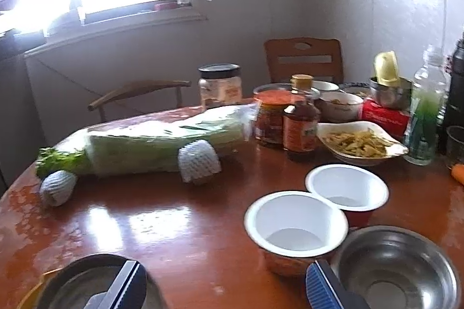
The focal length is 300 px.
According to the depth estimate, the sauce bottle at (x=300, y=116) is 48.5 centimeters from the camera.
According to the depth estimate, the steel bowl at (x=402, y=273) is 28.9 centimeters from the camera.
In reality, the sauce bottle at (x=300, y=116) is 6.3 centimeters wide.
